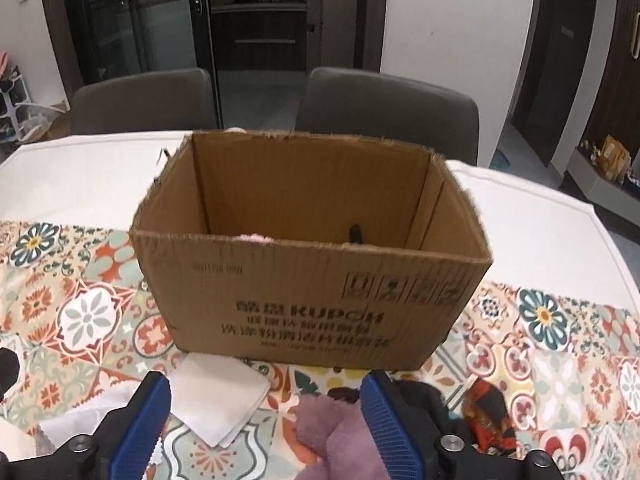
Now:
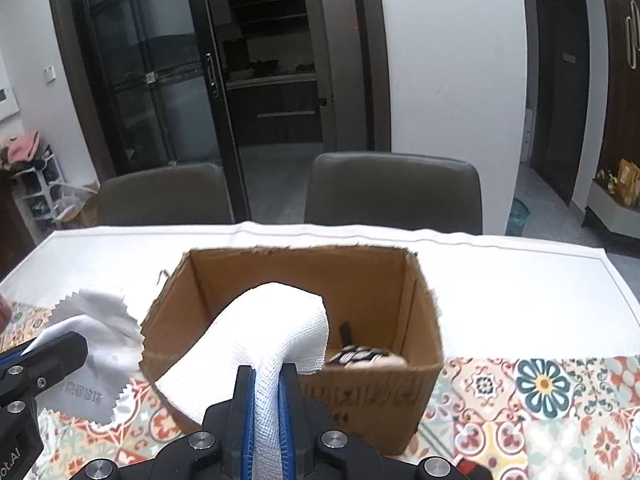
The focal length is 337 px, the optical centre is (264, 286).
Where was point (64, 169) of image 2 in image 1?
[31, 89]
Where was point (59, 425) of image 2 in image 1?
[28, 347]
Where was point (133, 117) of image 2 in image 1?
[108, 37]
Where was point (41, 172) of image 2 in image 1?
[8, 94]
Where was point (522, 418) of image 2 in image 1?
[526, 345]
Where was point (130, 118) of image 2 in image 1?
[105, 37]
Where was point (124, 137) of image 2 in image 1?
[97, 56]
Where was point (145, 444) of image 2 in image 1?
[129, 361]
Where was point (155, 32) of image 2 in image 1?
out of view
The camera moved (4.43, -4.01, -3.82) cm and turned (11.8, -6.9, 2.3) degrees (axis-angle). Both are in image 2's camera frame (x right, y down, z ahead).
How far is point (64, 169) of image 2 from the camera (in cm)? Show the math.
Match in image 1: (31, 89)
Lens distortion: too large to triangulate
Depth ≈ 172.5 cm
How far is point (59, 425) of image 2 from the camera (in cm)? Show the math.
Match in image 1: (28, 347)
Lens distortion: too large to triangulate
Depth ≈ 36.8 cm
